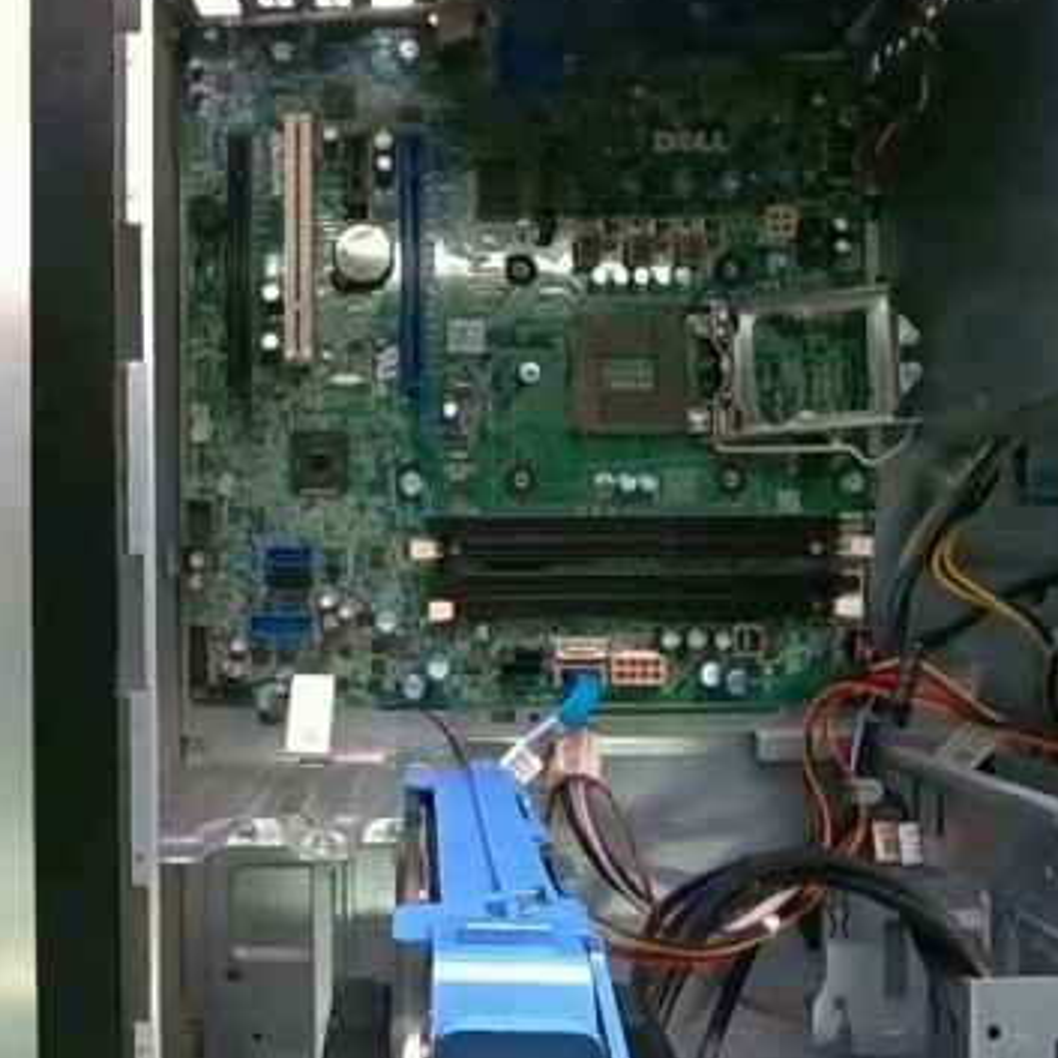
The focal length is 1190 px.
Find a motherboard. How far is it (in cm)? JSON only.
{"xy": [549, 367], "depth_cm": 42.2}
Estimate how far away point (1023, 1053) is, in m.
0.277
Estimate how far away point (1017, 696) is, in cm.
42.9
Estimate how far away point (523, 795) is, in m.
0.216
